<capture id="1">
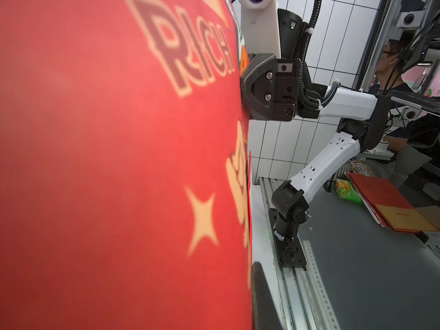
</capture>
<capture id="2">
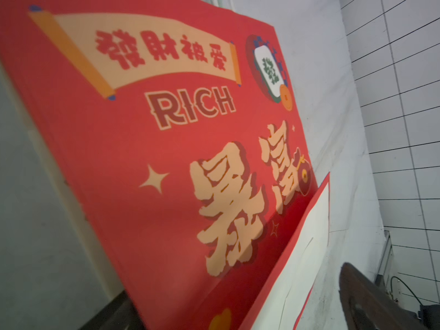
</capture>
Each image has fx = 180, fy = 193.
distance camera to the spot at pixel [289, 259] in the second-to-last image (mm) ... 439
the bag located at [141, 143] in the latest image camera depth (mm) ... 91
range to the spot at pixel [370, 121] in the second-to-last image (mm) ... 401
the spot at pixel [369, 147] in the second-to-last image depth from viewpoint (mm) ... 425
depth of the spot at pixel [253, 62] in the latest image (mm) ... 155
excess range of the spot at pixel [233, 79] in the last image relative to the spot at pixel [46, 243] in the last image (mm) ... 50
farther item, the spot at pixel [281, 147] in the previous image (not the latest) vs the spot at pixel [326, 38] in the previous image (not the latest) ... spot at pixel [281, 147] in the previous image (not the latest)
